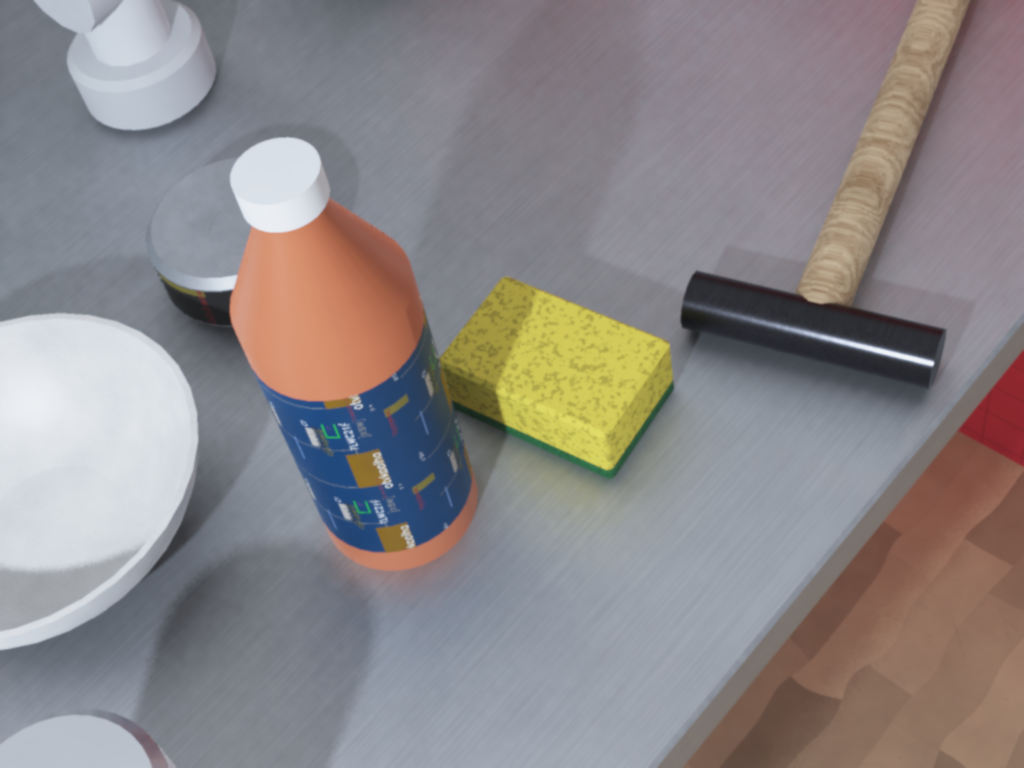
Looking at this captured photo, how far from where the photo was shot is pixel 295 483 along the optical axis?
682mm

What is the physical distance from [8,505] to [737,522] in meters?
0.32

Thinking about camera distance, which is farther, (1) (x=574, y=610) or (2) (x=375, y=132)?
(2) (x=375, y=132)

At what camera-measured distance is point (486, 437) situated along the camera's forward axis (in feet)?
2.24

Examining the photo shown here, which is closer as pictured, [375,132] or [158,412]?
[158,412]

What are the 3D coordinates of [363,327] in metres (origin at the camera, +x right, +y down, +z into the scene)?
(-0.051, -0.019, 0.533)

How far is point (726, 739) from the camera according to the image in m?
1.38

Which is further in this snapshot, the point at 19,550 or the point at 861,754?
the point at 861,754

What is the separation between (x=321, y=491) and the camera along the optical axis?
611 millimetres

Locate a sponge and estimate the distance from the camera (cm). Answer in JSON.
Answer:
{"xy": [558, 375], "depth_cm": 65.3}

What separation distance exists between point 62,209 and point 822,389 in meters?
0.40

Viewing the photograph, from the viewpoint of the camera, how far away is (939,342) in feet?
2.12

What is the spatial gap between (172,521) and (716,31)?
1.286 ft

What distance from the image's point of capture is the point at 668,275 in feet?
2.37

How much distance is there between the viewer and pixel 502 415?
66.9 cm

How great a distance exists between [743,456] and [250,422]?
22.2 centimetres

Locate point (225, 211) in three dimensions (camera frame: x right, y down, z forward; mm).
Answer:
(-136, -82, 738)

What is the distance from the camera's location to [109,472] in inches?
27.34
